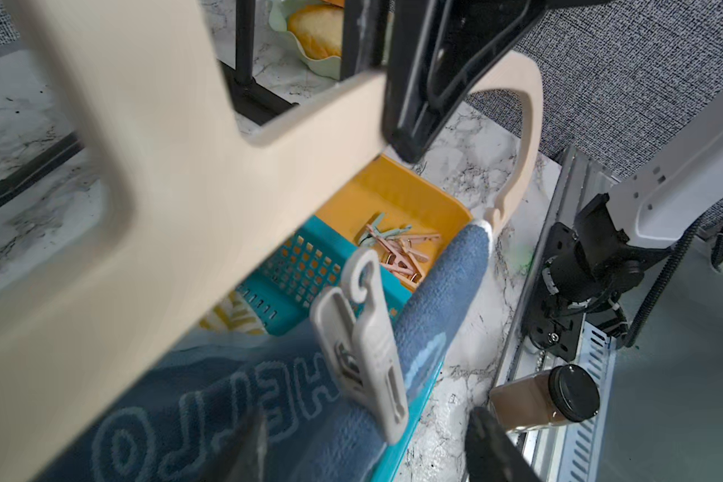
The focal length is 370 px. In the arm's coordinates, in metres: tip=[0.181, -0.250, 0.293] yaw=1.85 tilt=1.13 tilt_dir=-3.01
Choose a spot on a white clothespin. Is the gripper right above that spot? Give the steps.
White clothespin: pixel (365, 352)
Going straight down, the gripper lands at: (346, 433)
Gap right in the picture ≈ -0.001 m
Gap up in the picture ≈ 0.013 m
Picture right, in the arm's axes = (cos(yaw), sin(yaw)) = (cos(1.85), sin(1.85)) = (-0.276, 0.961)
Picture up, in the arm's axes = (-sin(yaw), cos(yaw)) = (-0.961, -0.276)
Move = gap right × picture right + gap up × picture up = -0.001 × (-0.276, 0.961) + 0.013 × (-0.961, -0.276) = (-0.012, -0.005) m
New position = tip + move = (0.181, -0.250) + (-0.012, -0.005) = (0.169, -0.255) m
Distance to move = √((-0.012)² + (-0.005)²) = 0.013 m
Lined up (within 0.02 m)? 0.013 < 0.02, so yes
